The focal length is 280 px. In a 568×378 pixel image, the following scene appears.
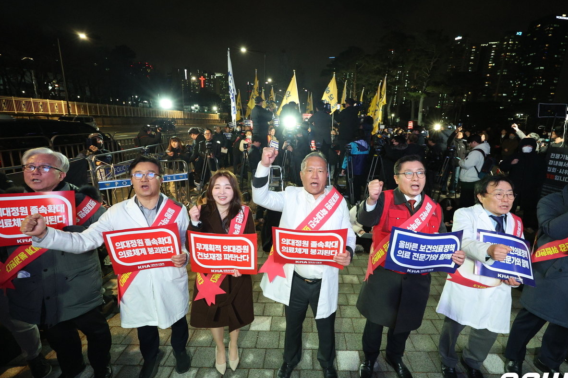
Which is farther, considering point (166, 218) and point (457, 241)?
point (166, 218)

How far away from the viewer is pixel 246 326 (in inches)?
157

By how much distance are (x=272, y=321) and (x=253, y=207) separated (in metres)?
4.73

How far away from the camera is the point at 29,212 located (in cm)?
278

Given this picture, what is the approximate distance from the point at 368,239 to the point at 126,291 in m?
4.80

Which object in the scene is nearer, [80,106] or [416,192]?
[416,192]

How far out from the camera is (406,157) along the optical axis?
285 cm

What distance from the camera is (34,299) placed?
114 inches

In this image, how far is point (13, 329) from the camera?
3.25 m

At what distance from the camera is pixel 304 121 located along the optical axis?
961 centimetres

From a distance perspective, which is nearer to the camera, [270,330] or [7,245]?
[7,245]

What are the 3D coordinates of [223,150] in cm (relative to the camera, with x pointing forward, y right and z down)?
(1161, -239, -157)

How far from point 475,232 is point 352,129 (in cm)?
575

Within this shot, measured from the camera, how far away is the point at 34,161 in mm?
2878

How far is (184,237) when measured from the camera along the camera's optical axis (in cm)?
313

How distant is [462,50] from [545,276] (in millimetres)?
37630

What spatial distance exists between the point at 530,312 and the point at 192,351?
3.93m

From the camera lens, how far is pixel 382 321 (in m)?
2.90

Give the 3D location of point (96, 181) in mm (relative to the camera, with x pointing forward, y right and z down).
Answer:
(5818, -3667, -163)

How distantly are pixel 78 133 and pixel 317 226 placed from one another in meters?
12.0

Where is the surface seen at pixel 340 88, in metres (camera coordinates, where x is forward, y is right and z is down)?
(51.80, 10.66, -18.84)

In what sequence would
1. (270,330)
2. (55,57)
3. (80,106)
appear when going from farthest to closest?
(55,57)
(80,106)
(270,330)

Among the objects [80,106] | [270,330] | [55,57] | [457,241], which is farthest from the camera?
[55,57]
